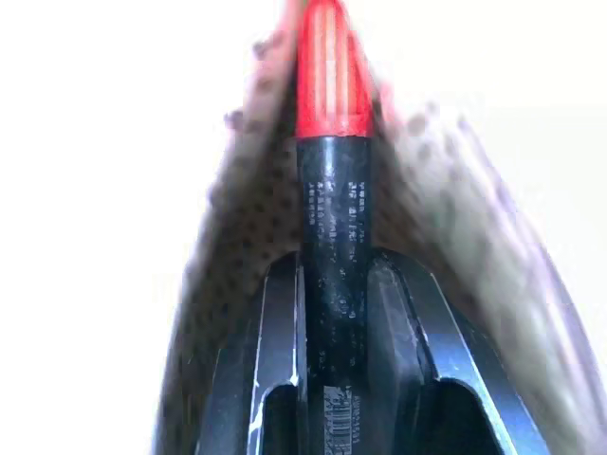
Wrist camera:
Input: Looking at this photo, what's the depth of the spot at pixel (296, 114)?
Output: 89 millimeters
Input: What depth does the camera see the spot at pixel (434, 346) at?
Output: 60 millimeters
Input: What's the camera depth reading for the spot at pixel (280, 220)?
Output: 97 millimeters
Input: I need to know if the spot at pixel (328, 158) is closer than 51 millimeters to the camera. True or false?
Output: False
Input: Please tell me the depth of the spot at pixel (472, 150) as seen from the camera.
Output: 67 millimeters
Input: Estimate the real-world distance between the spot at pixel (296, 114) and the spot at pixel (280, 220).
Output: 27 millimeters
Input: Please estimate how far the spot at pixel (347, 300) lies from the spot at pixel (434, 346).
Output: 24 millimeters
Input: i need the depth for the spot at pixel (401, 320)
Output: 65 millimeters
